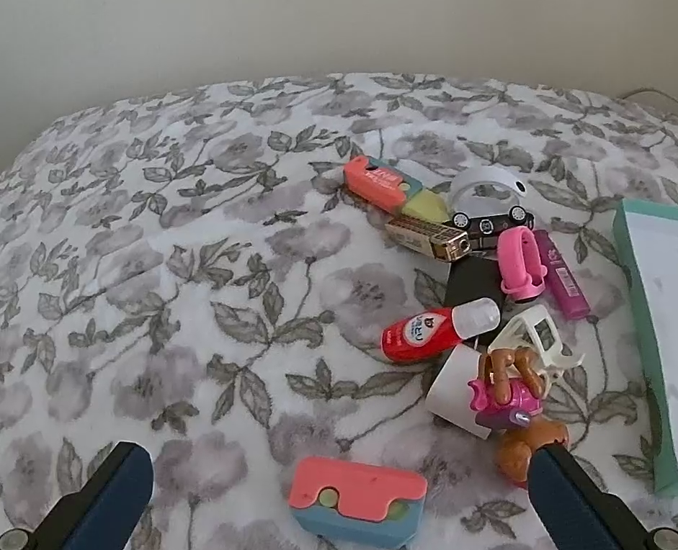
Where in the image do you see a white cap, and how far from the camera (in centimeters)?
[478, 317], 23.2 centimeters

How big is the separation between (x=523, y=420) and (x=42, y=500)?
0.319 meters

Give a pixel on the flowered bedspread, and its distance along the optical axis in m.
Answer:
(123, 329), 0.325 m

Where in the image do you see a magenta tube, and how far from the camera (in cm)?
[562, 274], 28.9 cm

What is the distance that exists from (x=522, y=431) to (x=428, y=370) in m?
0.081

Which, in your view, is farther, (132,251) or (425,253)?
(132,251)

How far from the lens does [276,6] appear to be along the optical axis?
0.536 meters

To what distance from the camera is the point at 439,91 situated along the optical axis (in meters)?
0.500

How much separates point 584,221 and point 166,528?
0.387 m

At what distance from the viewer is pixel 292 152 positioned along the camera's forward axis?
0.450 meters

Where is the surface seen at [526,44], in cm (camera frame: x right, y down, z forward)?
(24.4, -31.0, 49.2)

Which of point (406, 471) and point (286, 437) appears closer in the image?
point (406, 471)

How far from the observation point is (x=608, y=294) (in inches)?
11.20

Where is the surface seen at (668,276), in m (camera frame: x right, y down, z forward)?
(0.262, -0.007, 0.283)

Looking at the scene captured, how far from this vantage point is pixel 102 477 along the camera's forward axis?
0.268 ft

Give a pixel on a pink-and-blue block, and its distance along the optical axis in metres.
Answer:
(357,500), 0.204 metres

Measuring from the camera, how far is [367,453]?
0.239 meters

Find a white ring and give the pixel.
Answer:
[484, 184]

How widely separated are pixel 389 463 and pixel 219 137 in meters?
0.420

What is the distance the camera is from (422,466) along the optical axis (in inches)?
9.01

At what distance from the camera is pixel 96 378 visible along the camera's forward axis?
29.7 centimetres

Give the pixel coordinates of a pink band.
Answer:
[521, 260]

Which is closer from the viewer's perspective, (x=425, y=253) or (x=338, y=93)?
(x=425, y=253)
